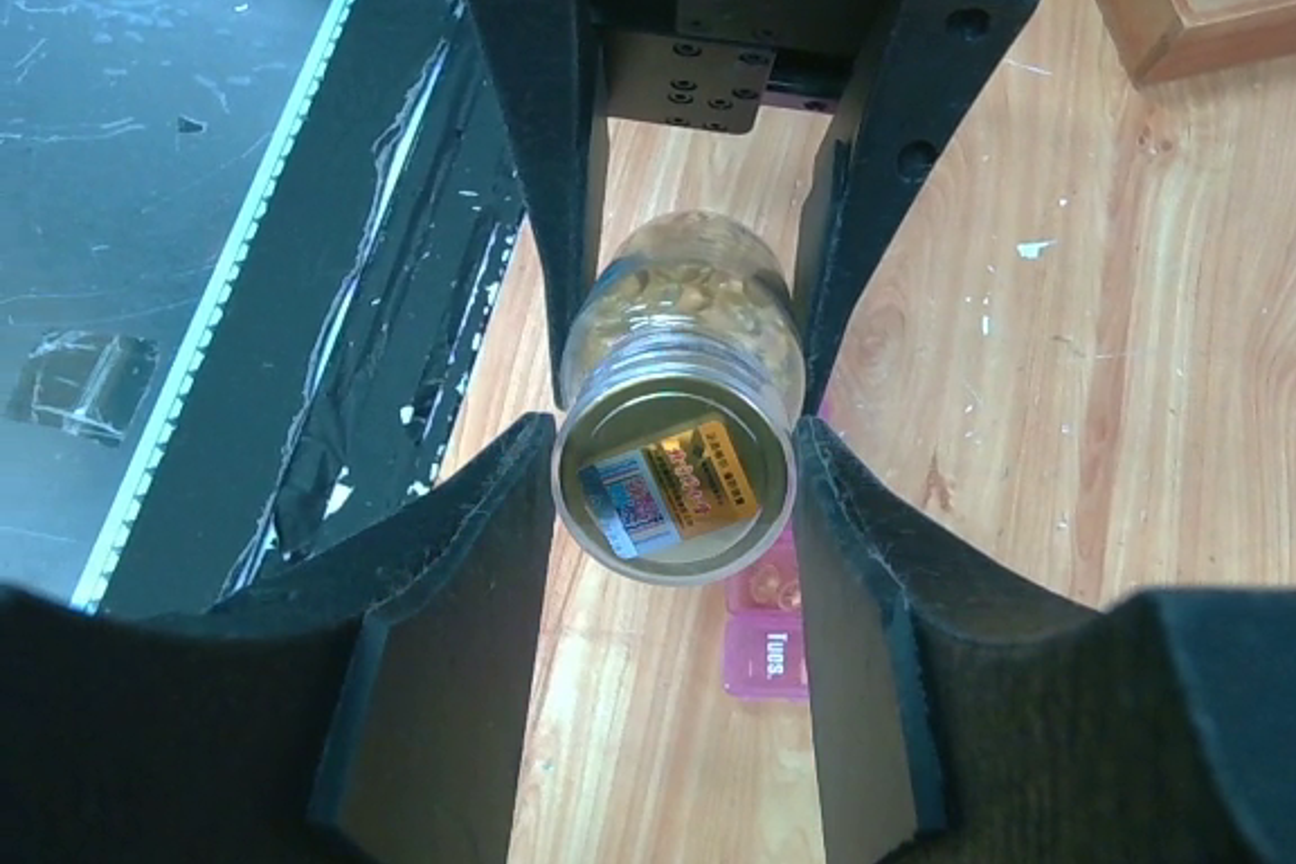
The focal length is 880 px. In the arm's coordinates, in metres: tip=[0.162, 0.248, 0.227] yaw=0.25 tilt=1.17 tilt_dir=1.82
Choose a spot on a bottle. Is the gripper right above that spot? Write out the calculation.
Bottle: at (682, 367)
Where the gripper would land: (675, 442)
Gap right in the image ≈ 0.001 m
Gap up in the image ≈ 0.009 m
Image right, in the arm's axes = (cos(yaw), sin(yaw)) = (cos(0.25), sin(0.25)) = (0.969, 0.247)
Image up, in the arm's axes = (-sin(yaw), cos(yaw)) = (-0.247, 0.969)
Move = gap right · image right + gap up · image up = 0.001 · (0.969, 0.247) + 0.009 · (-0.247, 0.969) = (-0.001, 0.009) m
Target = tip + move = (0.162, 0.248) + (-0.001, 0.009) = (0.161, 0.257) m
Length of the move = √((-0.001)² + 0.009²) = 0.009 m
Lined up (within 0.02 m)? 0.009 < 0.02, so yes
